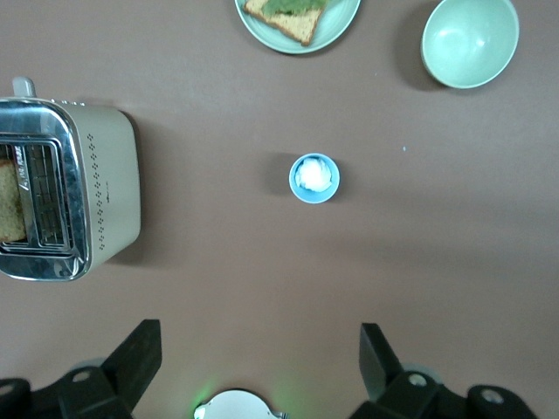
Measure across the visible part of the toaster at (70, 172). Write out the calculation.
Real size ≈ 25.3 cm
Edge pixels: (70, 102), (70, 280)
Size in the image = 280 − 102 = 178 px
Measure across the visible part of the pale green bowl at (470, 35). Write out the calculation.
Real size ≈ 13.3 cm
Edge pixels: (422, 44), (516, 44)
Size in the image = 516 − 422 = 94 px
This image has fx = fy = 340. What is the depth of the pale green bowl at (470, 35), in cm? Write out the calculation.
Distance = focal length × real size ÷ size in the image = 340 × 13.3 ÷ 94 = 48.1 cm
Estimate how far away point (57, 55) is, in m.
0.575
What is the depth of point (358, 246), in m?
0.627
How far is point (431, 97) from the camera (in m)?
0.560
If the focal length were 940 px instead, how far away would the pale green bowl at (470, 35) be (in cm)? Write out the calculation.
Distance = focal length × real size ÷ size in the image = 940 × 13.3 ÷ 94 = 133.0 cm
